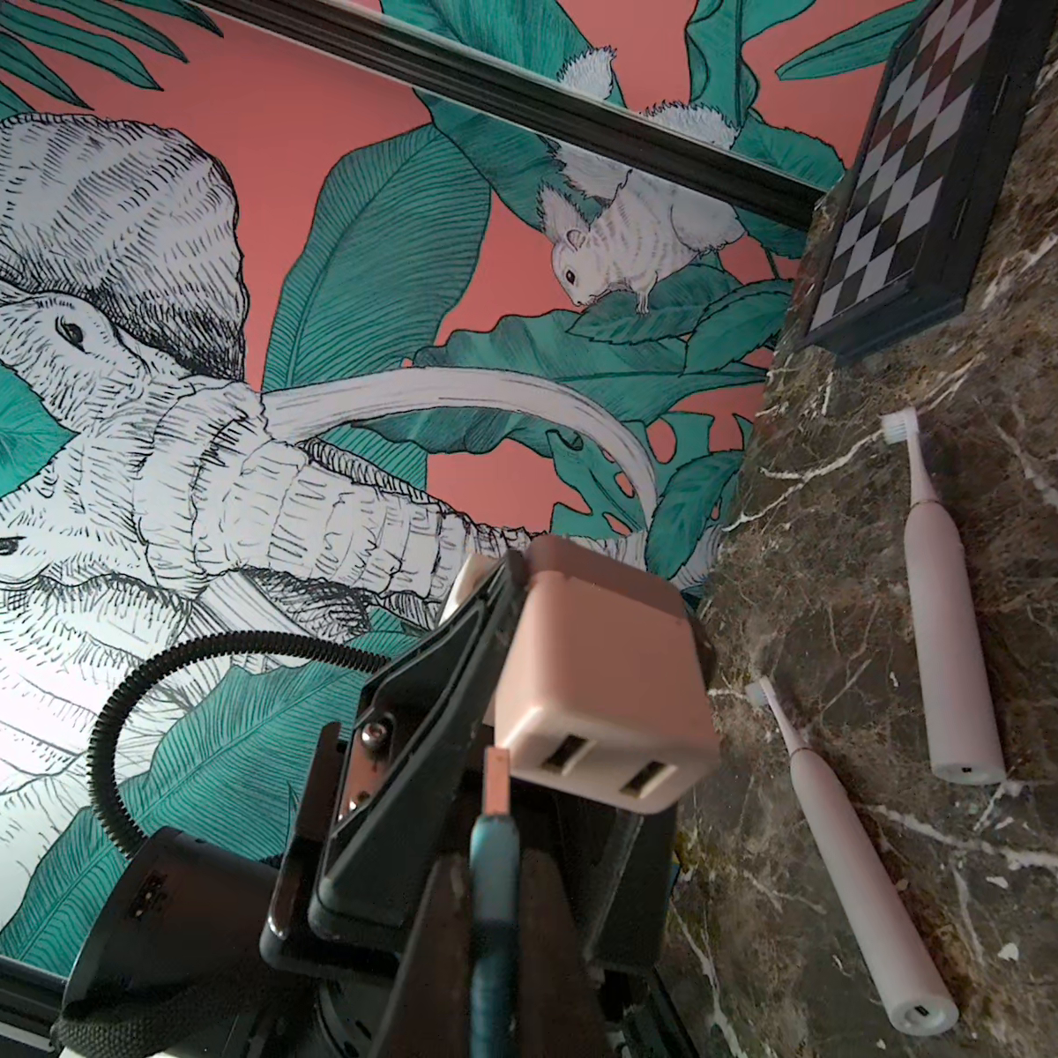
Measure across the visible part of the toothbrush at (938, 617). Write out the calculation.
Real span: about 20.4 cm
Endpoints: (899, 411), (971, 784)
Span in pixels = sqrt((971 - 899)^2 + (784 - 411)^2) = 380 px
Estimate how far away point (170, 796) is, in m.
0.622
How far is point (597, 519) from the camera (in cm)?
65.2
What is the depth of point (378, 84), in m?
0.671
